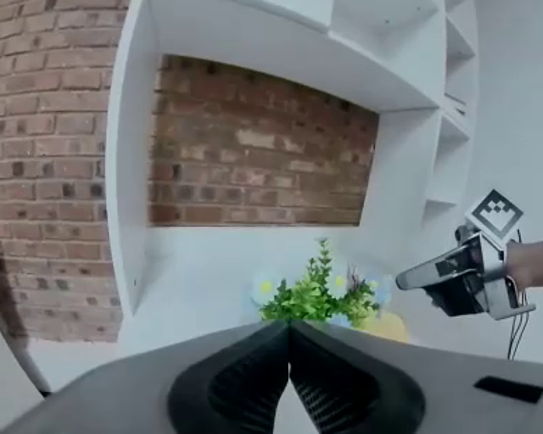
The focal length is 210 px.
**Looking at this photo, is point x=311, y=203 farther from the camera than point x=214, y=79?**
yep

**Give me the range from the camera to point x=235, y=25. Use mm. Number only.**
291

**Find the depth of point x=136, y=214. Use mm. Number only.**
376

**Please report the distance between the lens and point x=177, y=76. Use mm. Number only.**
475

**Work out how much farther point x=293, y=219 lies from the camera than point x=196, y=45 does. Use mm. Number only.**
366

